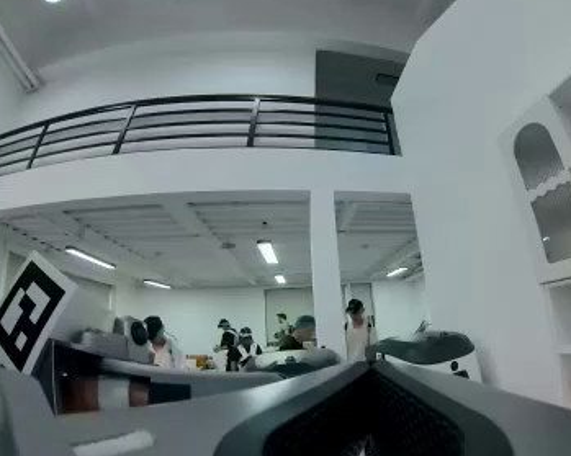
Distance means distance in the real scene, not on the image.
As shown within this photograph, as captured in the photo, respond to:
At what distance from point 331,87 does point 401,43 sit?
1525 millimetres

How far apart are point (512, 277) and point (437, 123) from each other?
1310mm

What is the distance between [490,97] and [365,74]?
353.6cm

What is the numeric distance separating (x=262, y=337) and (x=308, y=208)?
3.902 meters

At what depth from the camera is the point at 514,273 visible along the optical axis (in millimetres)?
843

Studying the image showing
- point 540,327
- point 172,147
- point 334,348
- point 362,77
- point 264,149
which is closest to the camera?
point 540,327

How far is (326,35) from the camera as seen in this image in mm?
2904

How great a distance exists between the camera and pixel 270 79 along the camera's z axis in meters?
3.021

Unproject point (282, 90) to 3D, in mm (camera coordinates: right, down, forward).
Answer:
(-120, -1666, 2945)

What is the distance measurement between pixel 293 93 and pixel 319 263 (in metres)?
2.168

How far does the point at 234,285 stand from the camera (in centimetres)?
580.8

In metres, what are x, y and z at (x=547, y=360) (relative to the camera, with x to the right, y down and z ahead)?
(1.085, 0.596, 0.577)

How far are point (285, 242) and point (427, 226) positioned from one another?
236.7 cm

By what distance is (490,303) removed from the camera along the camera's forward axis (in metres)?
1.012

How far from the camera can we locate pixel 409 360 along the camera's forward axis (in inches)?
39.70

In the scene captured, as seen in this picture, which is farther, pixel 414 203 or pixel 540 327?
pixel 414 203

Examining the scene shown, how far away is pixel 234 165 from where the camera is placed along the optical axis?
7.277 ft

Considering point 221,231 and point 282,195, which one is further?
point 221,231

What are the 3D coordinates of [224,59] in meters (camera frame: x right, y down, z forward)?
(-0.940, -2.222, 3.177)

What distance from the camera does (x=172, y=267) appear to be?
516.1cm

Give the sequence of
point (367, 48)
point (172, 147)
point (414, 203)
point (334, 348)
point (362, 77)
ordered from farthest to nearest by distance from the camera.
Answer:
point (362, 77) → point (367, 48) → point (172, 147) → point (414, 203) → point (334, 348)

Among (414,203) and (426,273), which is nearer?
(426,273)

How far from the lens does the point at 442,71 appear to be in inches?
57.84
